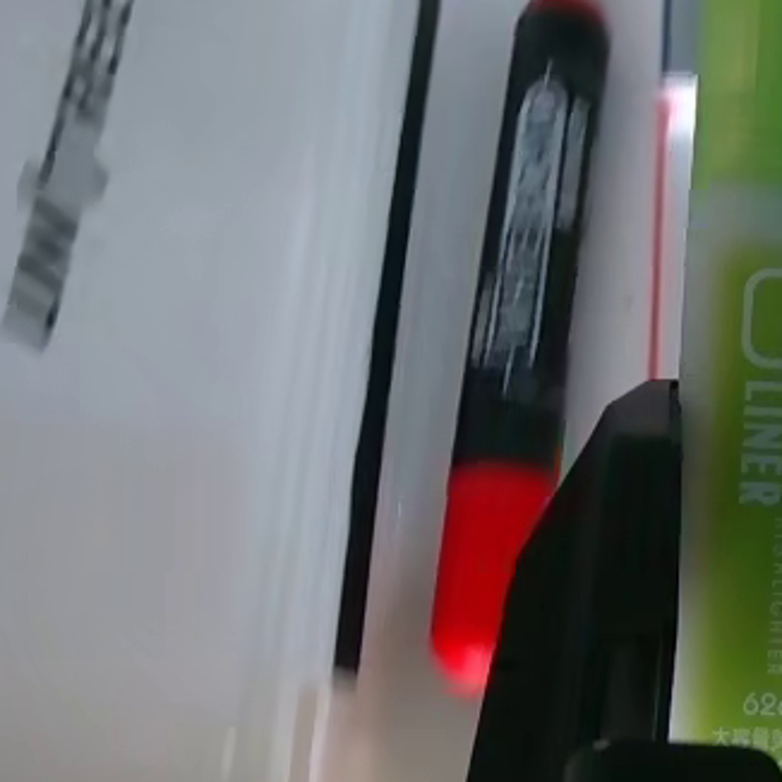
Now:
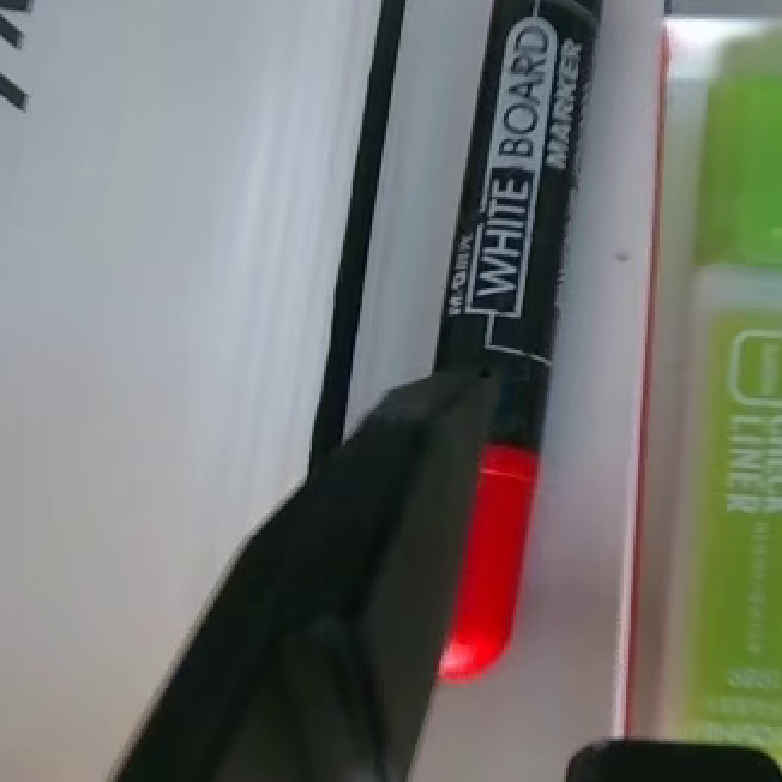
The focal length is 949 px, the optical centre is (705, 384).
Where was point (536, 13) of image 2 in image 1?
[547, 75]
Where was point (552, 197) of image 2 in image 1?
[564, 246]
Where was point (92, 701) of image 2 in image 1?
[166, 703]
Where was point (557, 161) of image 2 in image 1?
[568, 214]
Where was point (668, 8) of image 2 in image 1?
[667, 69]
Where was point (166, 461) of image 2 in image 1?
[226, 492]
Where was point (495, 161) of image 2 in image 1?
[511, 216]
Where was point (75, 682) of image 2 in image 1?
[152, 686]
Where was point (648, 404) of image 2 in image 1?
hidden
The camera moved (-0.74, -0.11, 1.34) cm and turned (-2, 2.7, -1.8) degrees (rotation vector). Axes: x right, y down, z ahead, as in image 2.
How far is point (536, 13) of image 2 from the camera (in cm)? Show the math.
Same point in image 1: (547, 75)
Lens distortion: small
Without the rotation = (547, 75) rotated by (2, -2.7, 1.8) degrees = (509, 29)
Parallax in x = 509 - 536 = -27 px
Pixels from centre = 509 - 705 = -196 px
Depth = (focal length * move right - pixels from centre * move ahead) / parallax = (949 * (-0.74) - (-196) * 1.34) / (-27) = (-702.26 - (-262.64)) / (-27) = -439.62 / (-27) = 16.3 cm
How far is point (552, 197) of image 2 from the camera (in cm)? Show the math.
Same point in image 1: (564, 246)
Lens distortion: small
Without the rotation = (564, 246) rotated by (2, -2.7, 1.8) degrees = (522, 206)
Parallax in x = 522 - 552 = -30 px
Pixels from centre = 522 - 705 = -183 px
Depth = (focal length * move right - pixels from centre * move ahead) / parallax = (949 * (-0.74) - (-183) * 1.34) / (-30) = (-702.26 - (-245.22)) / (-30) = -457.04 / (-30) = 15.2 cm
